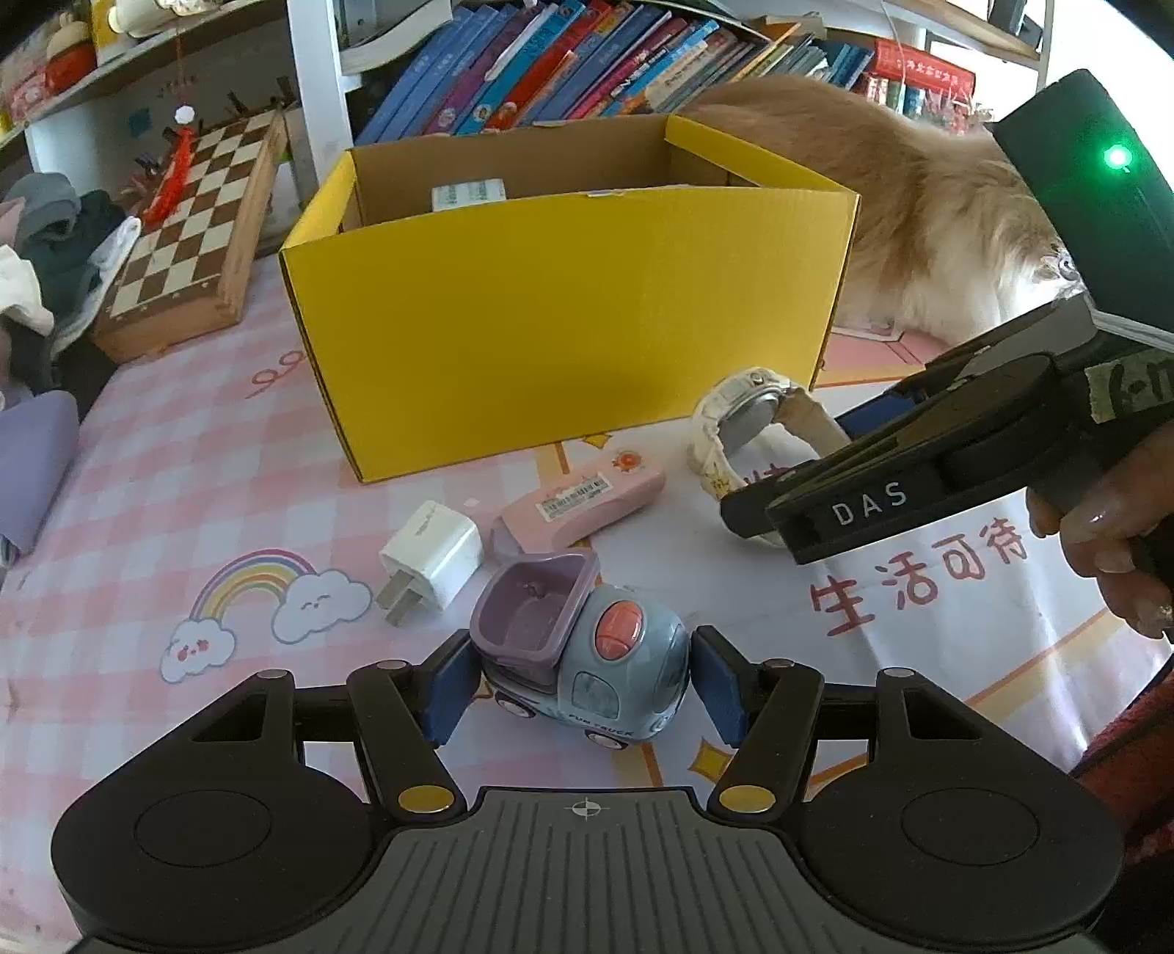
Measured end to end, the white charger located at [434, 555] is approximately 4 centimetres.
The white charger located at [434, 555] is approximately 3 centimetres in width.
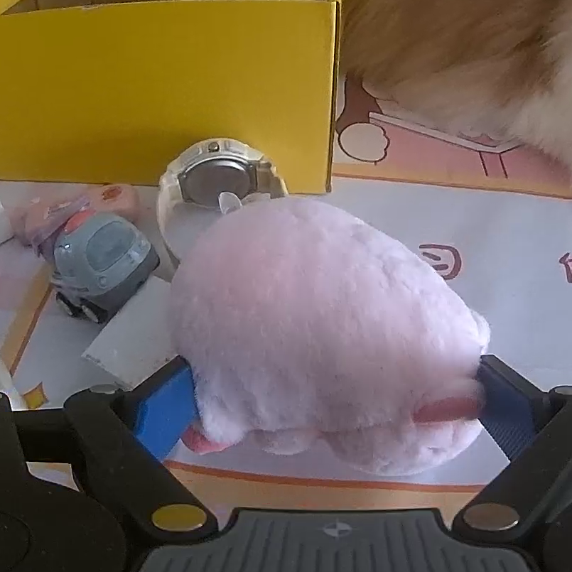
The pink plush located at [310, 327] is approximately 8 centimetres in width.
